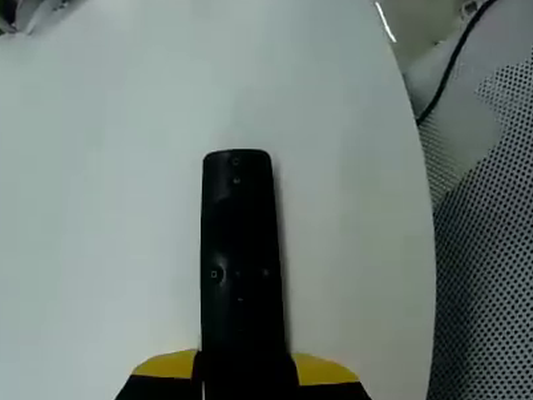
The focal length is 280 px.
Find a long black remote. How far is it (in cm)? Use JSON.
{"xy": [246, 360], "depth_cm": 10.4}
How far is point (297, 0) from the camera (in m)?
0.25
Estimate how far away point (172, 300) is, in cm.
13.8
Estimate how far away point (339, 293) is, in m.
0.14
